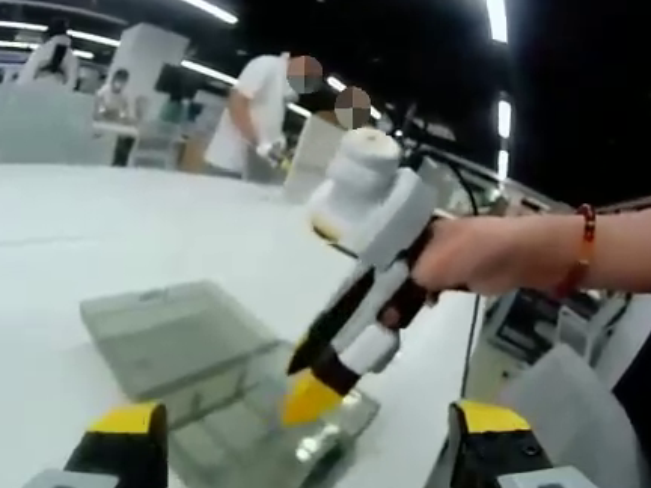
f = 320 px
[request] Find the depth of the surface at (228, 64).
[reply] About 410.2 centimetres.
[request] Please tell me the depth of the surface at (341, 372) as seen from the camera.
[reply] About 18.8 centimetres.
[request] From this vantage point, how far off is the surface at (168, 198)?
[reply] About 79.7 centimetres.
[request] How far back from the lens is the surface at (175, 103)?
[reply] About 326.6 centimetres.
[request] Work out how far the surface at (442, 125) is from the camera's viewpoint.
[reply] About 456.3 centimetres.
